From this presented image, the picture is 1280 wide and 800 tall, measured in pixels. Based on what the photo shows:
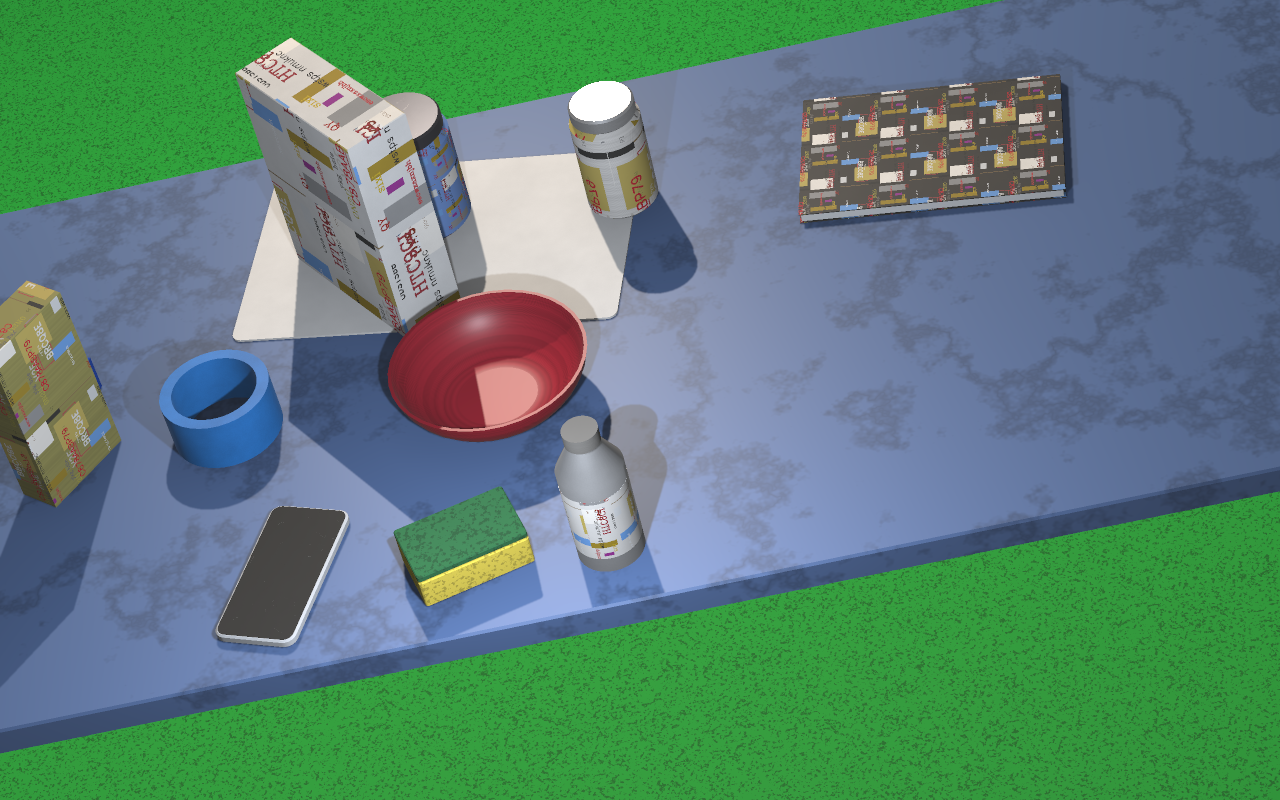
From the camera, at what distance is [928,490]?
260.1 cm

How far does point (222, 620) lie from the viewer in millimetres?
2630

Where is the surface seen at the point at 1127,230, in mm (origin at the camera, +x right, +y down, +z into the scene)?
(420, -146, 2779)

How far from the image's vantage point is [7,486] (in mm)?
2807

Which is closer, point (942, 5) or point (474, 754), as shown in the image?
point (474, 754)

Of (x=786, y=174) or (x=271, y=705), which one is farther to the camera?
(x=271, y=705)

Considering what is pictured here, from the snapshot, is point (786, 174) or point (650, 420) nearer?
point (650, 420)

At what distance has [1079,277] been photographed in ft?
9.015

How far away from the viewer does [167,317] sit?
2932 mm

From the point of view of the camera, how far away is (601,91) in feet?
9.384

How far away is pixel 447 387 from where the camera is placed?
2.786 metres

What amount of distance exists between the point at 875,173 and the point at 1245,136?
1.071ft

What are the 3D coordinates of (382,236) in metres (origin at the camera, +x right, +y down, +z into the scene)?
(-0.221, -0.140, 2.768)

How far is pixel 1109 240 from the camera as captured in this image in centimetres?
277.4

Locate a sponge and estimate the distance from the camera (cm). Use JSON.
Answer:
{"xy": [464, 545], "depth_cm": 260.2}

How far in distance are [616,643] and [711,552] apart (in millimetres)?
1202

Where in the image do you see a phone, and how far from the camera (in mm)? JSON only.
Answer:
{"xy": [282, 576], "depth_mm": 2654}

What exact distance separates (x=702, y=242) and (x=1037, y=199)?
0.978ft

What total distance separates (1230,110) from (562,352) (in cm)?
63.7
